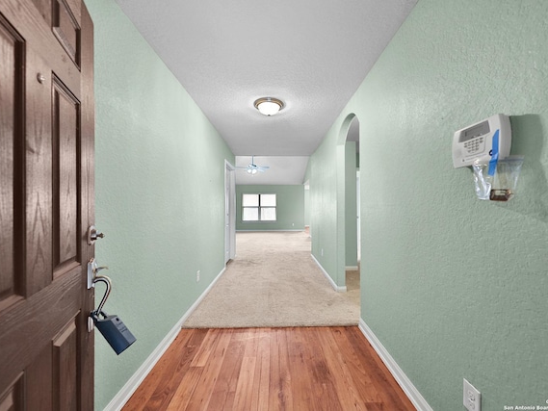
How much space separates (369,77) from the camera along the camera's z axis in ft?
6.84

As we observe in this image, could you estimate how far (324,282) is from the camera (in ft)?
12.0

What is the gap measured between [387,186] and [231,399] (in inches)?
68.8

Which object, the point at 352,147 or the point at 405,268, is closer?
the point at 405,268

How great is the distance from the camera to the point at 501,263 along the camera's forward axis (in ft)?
2.96

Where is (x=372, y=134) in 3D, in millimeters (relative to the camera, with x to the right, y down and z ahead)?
(842, -611, 2080)

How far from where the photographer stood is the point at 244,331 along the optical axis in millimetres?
2285

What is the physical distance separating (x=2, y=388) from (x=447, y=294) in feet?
5.06

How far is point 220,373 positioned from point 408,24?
8.45 ft

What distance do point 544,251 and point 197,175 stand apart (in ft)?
9.13

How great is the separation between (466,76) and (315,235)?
4.34 metres

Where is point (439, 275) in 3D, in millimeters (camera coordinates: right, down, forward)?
(846, 359, 1235)

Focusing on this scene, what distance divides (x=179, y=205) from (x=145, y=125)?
82 centimetres

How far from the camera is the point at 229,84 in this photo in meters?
2.30

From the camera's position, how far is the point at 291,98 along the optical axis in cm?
261

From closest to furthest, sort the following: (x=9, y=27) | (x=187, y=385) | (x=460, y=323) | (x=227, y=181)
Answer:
(x=9, y=27) < (x=460, y=323) < (x=187, y=385) < (x=227, y=181)

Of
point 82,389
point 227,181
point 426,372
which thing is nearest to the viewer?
point 82,389

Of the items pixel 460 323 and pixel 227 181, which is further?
pixel 227 181

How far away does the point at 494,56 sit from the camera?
3.01 feet

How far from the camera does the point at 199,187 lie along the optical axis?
9.70 feet

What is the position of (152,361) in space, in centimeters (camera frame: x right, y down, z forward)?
(-88, 113, 180)

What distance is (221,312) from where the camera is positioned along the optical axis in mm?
2654
